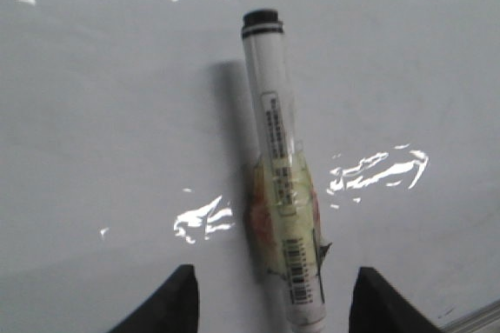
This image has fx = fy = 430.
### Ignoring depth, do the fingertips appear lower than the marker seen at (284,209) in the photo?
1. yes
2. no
1

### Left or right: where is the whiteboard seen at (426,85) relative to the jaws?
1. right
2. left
1

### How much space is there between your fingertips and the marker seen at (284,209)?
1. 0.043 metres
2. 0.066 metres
1

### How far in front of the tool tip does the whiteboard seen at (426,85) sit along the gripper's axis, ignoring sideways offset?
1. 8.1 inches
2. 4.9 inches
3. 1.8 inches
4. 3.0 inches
2

